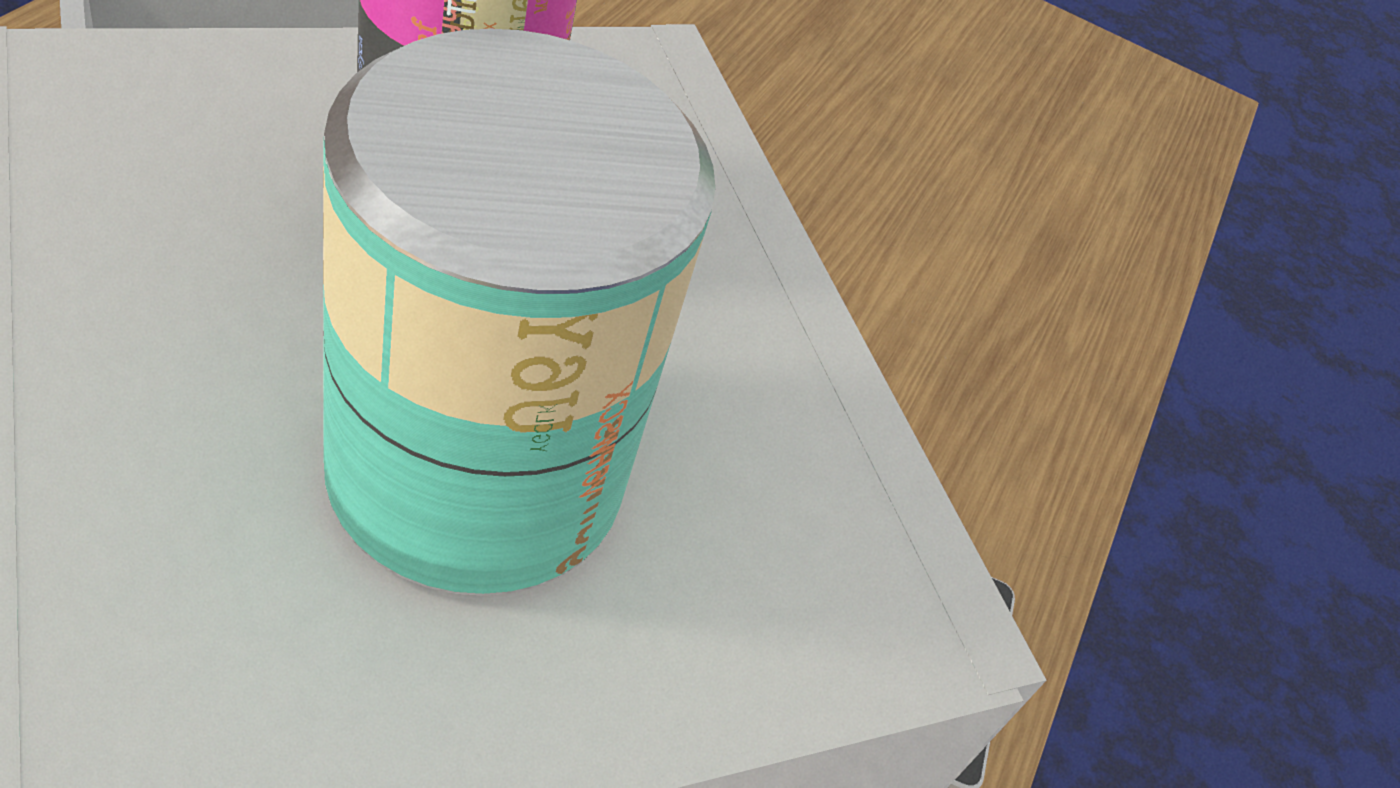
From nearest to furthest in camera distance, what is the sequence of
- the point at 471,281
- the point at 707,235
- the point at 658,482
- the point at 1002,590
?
the point at 471,281 → the point at 658,482 → the point at 707,235 → the point at 1002,590

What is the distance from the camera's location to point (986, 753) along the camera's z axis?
2.255ft

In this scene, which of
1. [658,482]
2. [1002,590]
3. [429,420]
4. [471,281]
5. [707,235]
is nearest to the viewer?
[471,281]

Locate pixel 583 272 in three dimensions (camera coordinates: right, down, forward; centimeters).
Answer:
(-2.0, -2.1, 21.7)

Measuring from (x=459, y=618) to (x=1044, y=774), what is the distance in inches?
62.61

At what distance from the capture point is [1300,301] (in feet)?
8.383

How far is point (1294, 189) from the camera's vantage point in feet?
9.275

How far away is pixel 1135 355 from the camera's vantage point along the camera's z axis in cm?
94.6

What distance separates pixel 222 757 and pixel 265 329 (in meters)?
0.119

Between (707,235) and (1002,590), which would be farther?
(1002,590)

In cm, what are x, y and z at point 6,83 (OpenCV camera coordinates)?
(-20.5, -9.2, 36.7)

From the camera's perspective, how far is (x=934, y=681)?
307mm

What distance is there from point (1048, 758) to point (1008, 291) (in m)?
0.998

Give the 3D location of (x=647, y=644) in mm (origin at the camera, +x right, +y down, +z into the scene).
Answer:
(-12, 60, 296)

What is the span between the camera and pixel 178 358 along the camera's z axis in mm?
318

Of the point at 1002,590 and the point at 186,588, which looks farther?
the point at 1002,590

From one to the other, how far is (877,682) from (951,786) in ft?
1.338

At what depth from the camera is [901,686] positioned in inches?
11.97

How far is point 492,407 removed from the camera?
0.237 m

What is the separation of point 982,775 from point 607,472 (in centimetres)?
48.0

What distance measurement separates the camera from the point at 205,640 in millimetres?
272

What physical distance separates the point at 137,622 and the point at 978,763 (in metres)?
0.518
